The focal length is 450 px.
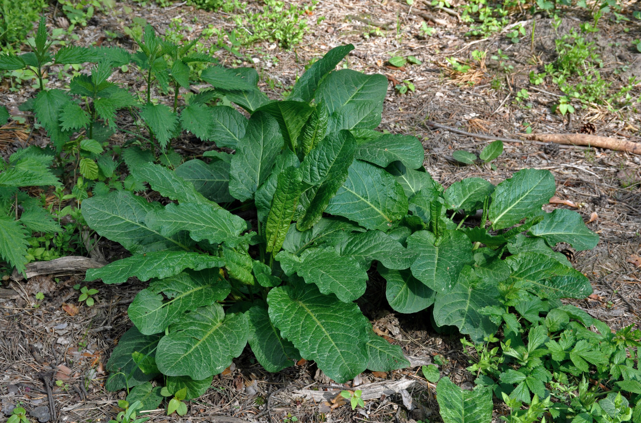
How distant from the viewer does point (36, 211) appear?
2820 millimetres

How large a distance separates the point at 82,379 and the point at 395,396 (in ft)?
5.55

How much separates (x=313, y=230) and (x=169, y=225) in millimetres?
913

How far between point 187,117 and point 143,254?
97 cm

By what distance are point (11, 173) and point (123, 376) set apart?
128 cm

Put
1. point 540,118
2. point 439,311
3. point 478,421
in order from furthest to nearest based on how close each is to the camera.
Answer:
point 540,118 → point 439,311 → point 478,421

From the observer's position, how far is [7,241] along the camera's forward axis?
2.44 meters

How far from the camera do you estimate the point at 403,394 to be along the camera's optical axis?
8.03 ft

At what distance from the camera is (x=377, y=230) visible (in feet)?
8.98

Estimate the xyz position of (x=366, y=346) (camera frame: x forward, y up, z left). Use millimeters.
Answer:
(2297, -681, -231)

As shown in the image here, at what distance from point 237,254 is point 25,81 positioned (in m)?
2.91

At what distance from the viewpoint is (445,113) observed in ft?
13.8

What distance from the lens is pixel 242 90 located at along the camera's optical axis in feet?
11.0

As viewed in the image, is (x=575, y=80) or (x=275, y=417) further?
(x=575, y=80)

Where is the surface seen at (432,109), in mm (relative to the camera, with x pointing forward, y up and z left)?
(4227, 949, -1042)

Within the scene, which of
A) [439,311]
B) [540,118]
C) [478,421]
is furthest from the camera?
[540,118]

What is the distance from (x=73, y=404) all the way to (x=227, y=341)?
837mm

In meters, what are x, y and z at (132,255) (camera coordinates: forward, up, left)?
(2.96, -0.28, 1.22)

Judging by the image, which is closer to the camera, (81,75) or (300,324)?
(300,324)

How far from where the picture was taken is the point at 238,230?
102 inches

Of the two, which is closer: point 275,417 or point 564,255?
point 275,417

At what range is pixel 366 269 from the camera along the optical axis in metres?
2.53

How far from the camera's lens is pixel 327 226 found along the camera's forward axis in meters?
2.88
